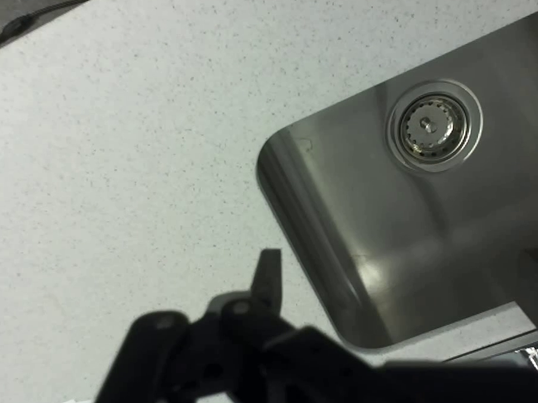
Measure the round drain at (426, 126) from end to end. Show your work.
True span ~ 11.6 cm
Endpoints: (387, 126), (481, 126)
Span in the image = 481 - 387 = 94 px
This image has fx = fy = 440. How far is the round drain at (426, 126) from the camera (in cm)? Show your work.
Distance = focal length * true span / span in the image = 440 * 11.6 / 94 = 54.3 cm
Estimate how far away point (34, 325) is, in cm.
45.6
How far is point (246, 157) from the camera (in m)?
0.387
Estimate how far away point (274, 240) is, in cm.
41.9
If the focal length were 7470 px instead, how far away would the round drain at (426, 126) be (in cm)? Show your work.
Distance = focal length * true span / span in the image = 7470 * 11.6 / 94 = 921.8 cm
